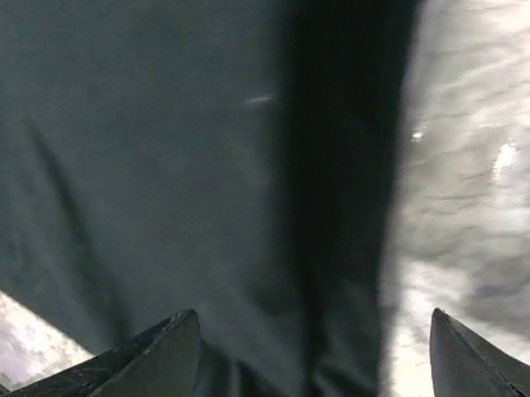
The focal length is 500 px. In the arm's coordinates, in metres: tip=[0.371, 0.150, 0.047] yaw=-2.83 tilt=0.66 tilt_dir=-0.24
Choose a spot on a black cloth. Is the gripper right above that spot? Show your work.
Black cloth: pixel (168, 149)
Spot straight below the gripper: (345, 293)
Error right in the image ~ -0.038 m
Error up in the image ~ 0.050 m
Image right, in the arm's axes = (cos(yaw), sin(yaw)) = (cos(-2.83), sin(-2.83)) = (-0.952, -0.307)
Image up, in the arm's axes = (-sin(yaw), cos(yaw)) = (0.307, -0.952)
Move = error right * image right + error up * image up = -0.038 * (-0.952, -0.307) + 0.050 * (0.307, -0.952) = (0.052, -0.036) m
Target = tip + move = (0.371, 0.150) + (0.052, -0.036) = (0.423, 0.114) m
Distance to move = sqrt(0.052**2 + (-0.036)**2) = 0.063 m
Lined up (within 0.02 m)? 0.063 >= 0.02, so no
